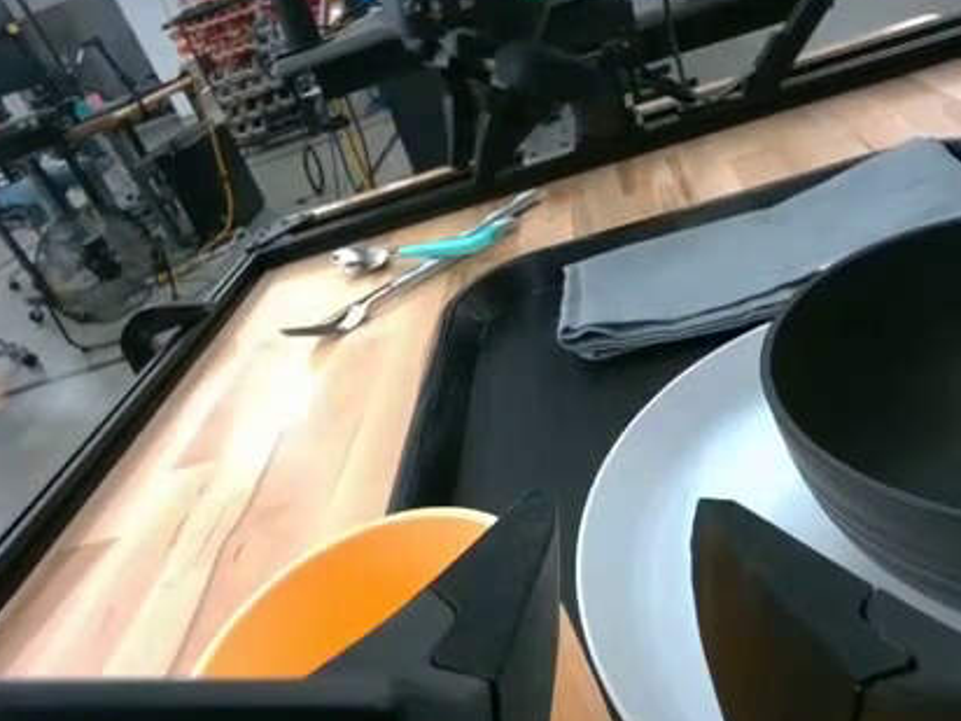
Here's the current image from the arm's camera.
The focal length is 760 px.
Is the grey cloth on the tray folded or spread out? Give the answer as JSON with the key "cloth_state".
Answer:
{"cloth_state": "folded"}
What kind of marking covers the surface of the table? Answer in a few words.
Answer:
Wood grain
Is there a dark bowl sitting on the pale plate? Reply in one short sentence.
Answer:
Yes, a dark bowl is sitting on the plate.
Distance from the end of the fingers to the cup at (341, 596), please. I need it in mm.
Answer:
109 mm.
